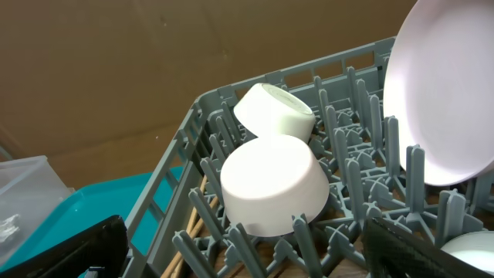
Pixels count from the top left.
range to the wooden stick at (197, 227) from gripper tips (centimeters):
22
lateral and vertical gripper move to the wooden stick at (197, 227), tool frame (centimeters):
left 6, then down 15
